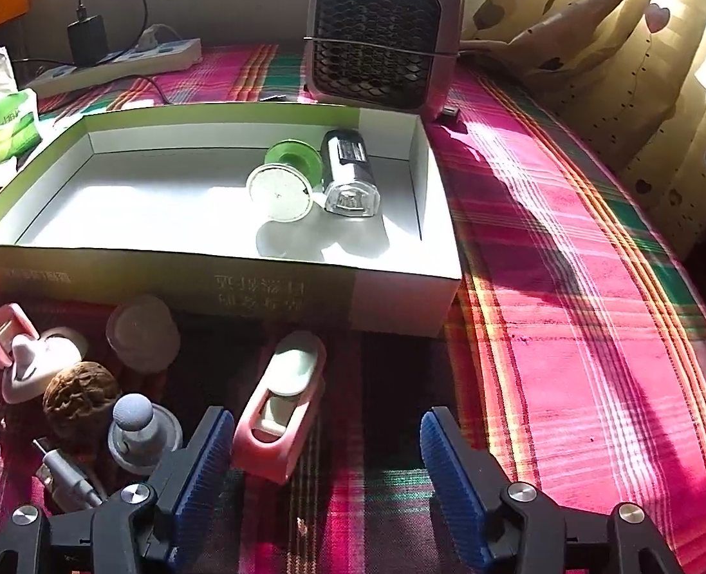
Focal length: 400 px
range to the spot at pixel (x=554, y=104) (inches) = 24
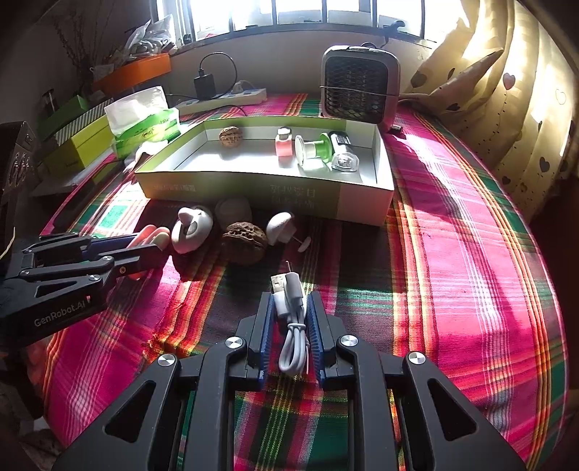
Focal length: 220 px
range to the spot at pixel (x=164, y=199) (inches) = 8
